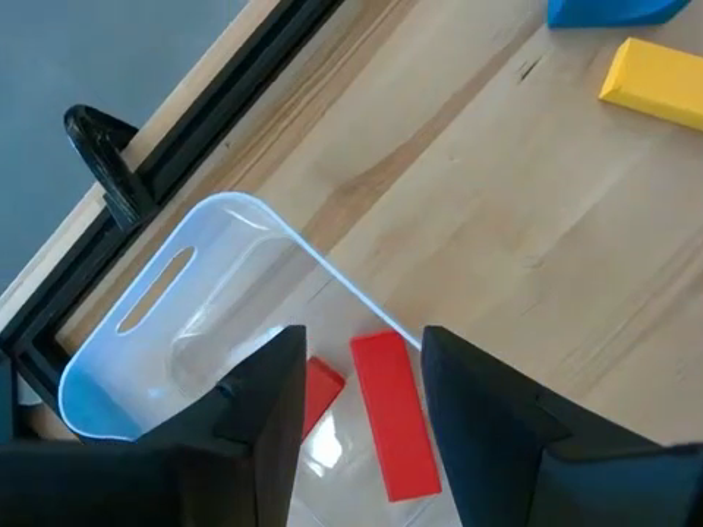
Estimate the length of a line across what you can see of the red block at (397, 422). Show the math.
Actual size ≈ 9.2 cm
Opposite edges: (376, 334), (415, 497)
Size in pixels = √((415 − 376)² + (497 − 334)²) = 168 px
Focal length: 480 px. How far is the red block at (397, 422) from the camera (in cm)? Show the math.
Depth = focal length × actual size / size in pixels = 480 × 9.2 / 168 = 26.3 cm
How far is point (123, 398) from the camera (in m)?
0.30
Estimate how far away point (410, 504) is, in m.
0.27
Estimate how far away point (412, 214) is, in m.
0.27
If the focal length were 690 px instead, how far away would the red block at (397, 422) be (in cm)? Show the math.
Depth = focal length × actual size / size in pixels = 690 × 9.2 / 168 = 37.8 cm
